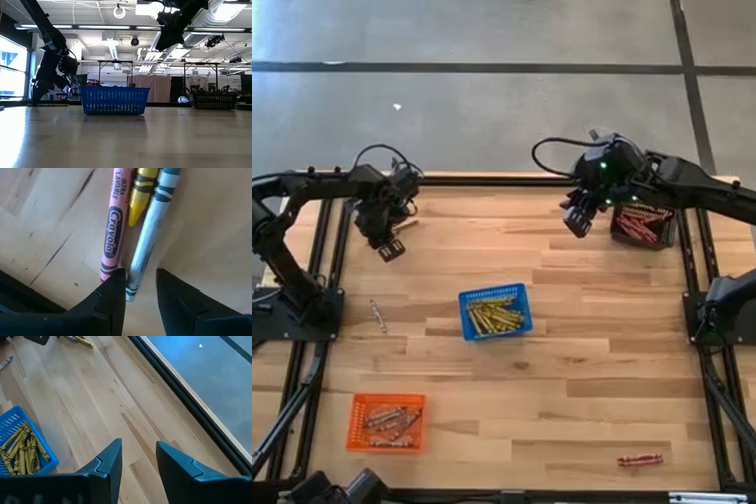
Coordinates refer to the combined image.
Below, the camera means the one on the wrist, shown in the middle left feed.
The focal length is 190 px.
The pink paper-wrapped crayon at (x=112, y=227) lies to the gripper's left.
